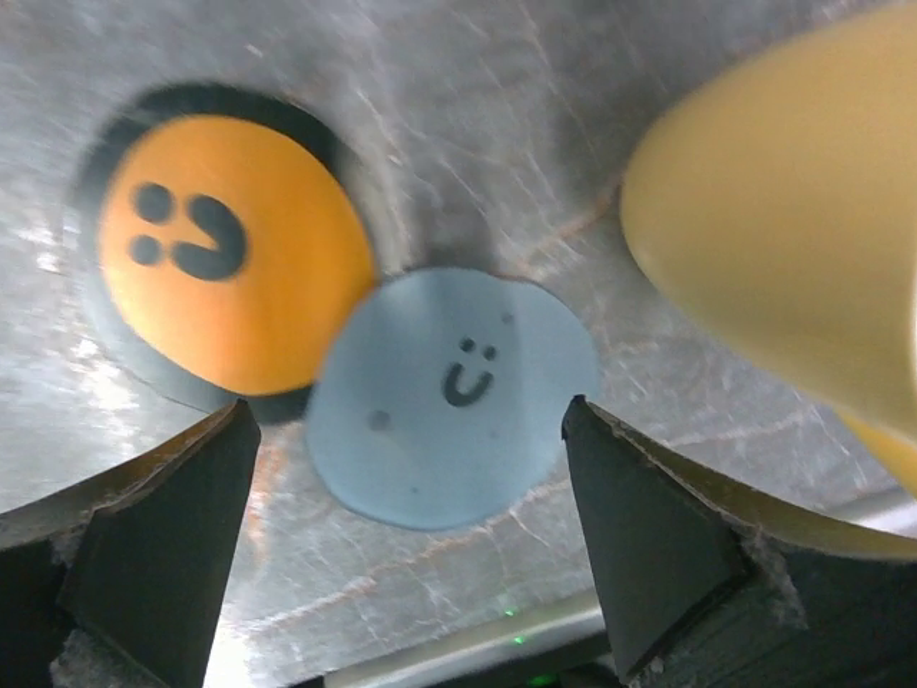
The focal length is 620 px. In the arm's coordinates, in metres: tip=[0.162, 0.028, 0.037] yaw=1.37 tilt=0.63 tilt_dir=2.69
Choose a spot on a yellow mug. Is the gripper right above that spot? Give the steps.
Yellow mug: at (827, 182)
Spot straight below the gripper: (392, 373)
Error right in the picture ≈ 0.056 m
Error up in the picture ≈ 0.056 m
Picture right, in the arm's axes = (cos(yaw), sin(yaw)) = (cos(1.37), sin(1.37)) = (0.199, 0.980)
Picture up, in the arm's axes = (-sin(yaw), cos(yaw)) = (-0.980, 0.199)
Move = error right · picture right + error up · picture up = 0.056 · (0.199, 0.980) + 0.056 · (-0.980, 0.199) = (-0.044, 0.066) m
Goal = tip + move = (0.162, 0.028) + (-0.044, 0.066) = (0.118, 0.094) m
Length of the move = √((-0.044)² + 0.066²) = 0.079 m
Lined up (within 0.02 m)? 0.079 ≥ 0.02, so no
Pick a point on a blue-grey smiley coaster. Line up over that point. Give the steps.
Blue-grey smiley coaster: at (459, 364)
Spot straight below the gripper: (392, 373)
Error right in the picture ≈ 0.020 m
Error up in the picture ≈ 0.002 m
Picture right, in the arm's axes = (cos(yaw), sin(yaw)) = (cos(1.37), sin(1.37)) = (0.199, 0.980)
Picture up, in the arm's axes = (-sin(yaw), cos(yaw)) = (-0.980, 0.199)
Move = error right · picture right + error up · picture up = 0.020 · (0.199, 0.980) + 0.002 · (-0.980, 0.199) = (0.002, 0.020) m
Goal = tip + move = (0.162, 0.028) + (0.002, 0.020) = (0.164, 0.048) m
Length of the move = √(0.002² + 0.020²) = 0.02010 m
Already lined up (within 0.02 m)? 0.02010 ≥ 0.02, so no
